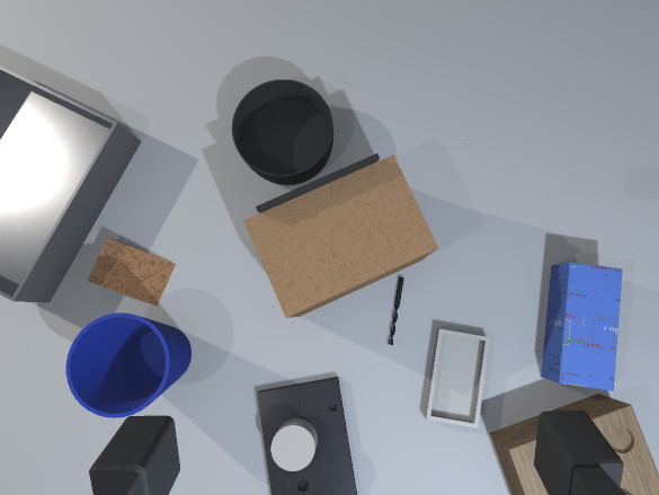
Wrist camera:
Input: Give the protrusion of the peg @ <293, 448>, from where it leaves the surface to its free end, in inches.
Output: approximately 1.1 inches
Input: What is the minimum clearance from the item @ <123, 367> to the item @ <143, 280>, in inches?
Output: approximately 0.7 inches
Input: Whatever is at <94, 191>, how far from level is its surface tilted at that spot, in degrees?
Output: approximately 90 degrees
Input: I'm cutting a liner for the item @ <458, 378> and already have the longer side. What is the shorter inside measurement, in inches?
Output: approximately 1.6 inches
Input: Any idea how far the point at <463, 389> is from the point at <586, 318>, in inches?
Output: approximately 4.9 inches
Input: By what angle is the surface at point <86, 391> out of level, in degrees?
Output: approximately 82 degrees
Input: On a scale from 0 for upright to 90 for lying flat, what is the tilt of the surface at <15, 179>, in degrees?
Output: approximately 90 degrees
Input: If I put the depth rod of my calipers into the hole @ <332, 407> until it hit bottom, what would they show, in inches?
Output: approximately 0.2 inches
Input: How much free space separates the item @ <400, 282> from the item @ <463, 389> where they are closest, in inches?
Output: approximately 1.5 inches
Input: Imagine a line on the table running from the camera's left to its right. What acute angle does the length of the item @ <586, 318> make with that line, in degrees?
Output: approximately 81 degrees
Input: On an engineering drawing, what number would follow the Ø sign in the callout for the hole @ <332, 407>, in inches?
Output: approximately 0.3 inches
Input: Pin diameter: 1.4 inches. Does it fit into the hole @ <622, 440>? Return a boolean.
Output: false
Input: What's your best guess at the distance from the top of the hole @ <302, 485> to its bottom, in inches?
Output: approximately 0.2 inches
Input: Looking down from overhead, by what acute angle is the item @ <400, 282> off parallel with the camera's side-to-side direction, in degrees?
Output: approximately 79 degrees
